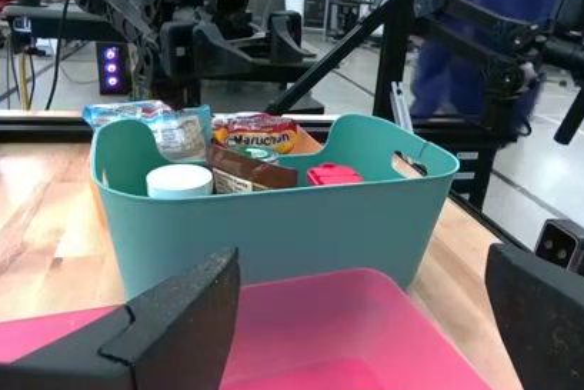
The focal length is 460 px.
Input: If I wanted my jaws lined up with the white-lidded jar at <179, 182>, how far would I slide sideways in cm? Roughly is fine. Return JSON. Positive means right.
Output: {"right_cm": -11}
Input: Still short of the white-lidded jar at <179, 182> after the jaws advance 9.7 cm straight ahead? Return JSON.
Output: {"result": true}
